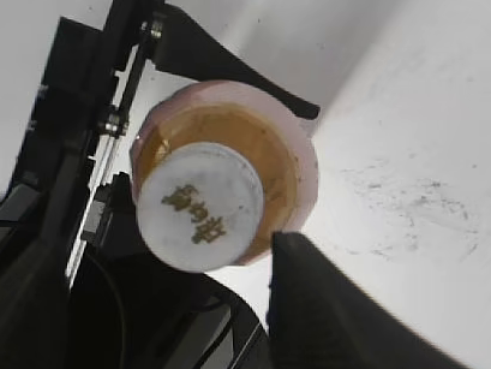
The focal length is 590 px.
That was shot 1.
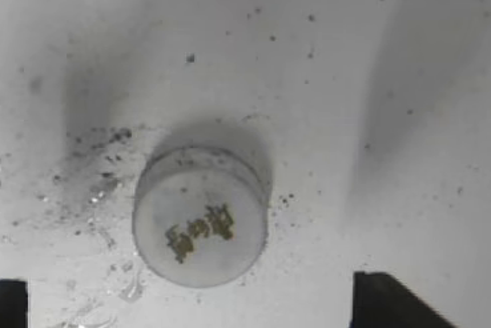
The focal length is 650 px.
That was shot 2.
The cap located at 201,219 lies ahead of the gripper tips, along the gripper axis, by 0.022 m.
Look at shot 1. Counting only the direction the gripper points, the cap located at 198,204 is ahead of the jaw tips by 0.023 m.
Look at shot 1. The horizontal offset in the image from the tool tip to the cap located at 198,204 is 0.007 m right.
